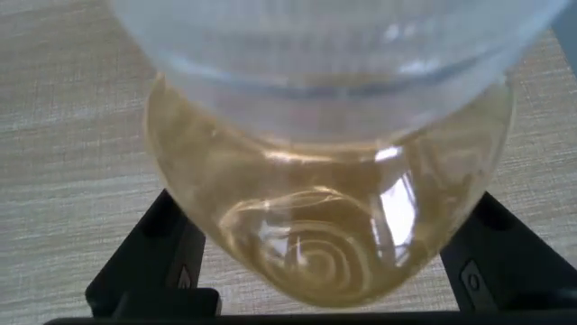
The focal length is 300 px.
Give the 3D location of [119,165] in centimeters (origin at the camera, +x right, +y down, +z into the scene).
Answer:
(-11.7, 0.3, 20.5)

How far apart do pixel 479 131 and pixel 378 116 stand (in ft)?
0.235

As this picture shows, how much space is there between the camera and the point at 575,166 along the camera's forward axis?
197mm

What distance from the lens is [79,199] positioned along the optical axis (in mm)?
198

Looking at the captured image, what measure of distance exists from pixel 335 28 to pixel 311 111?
6.8 centimetres

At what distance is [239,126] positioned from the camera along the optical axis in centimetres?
20.4

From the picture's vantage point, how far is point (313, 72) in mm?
213

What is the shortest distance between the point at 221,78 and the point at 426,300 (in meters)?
0.196

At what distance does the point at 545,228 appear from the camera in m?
0.184

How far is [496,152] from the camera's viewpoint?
0.652 feet

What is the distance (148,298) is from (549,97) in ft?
0.909

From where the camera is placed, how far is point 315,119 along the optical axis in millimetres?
204

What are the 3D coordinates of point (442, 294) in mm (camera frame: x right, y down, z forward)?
(92, 79, 173)

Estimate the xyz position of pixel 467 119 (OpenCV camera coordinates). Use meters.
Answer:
(0.129, -0.030, 0.211)

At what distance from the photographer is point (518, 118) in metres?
0.208

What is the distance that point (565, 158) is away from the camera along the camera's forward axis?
0.199m

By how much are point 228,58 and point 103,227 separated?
143 millimetres

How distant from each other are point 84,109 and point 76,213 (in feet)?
0.257
